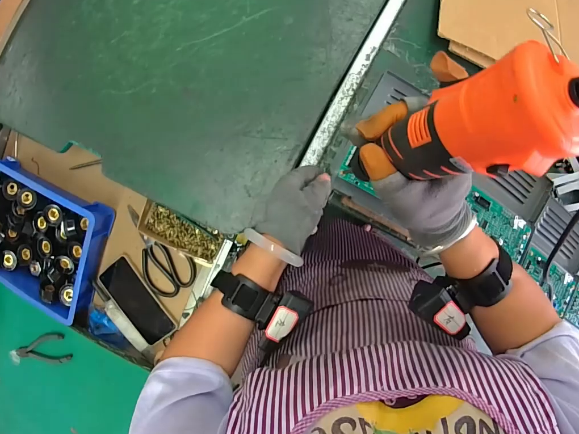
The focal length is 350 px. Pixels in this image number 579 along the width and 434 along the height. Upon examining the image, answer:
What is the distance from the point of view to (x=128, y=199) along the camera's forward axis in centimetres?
54.3

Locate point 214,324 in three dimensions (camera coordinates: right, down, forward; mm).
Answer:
(-75, 105, 329)

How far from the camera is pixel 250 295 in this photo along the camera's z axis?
335 millimetres

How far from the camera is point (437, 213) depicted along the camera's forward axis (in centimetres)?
22.1

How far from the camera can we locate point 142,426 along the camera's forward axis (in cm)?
23.2

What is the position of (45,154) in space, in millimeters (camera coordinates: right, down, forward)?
(-448, -125, 519)

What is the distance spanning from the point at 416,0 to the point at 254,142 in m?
0.344

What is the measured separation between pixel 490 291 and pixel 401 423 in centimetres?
13.6

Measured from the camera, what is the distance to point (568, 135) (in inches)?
3.29

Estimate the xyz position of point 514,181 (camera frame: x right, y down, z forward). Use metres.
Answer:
(0.328, -0.060, 0.434)

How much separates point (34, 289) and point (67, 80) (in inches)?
14.35

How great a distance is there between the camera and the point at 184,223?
1.727 feet

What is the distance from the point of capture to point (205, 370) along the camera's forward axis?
0.982 ft

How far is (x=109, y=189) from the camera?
0.542 meters

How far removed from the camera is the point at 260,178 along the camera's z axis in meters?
0.466
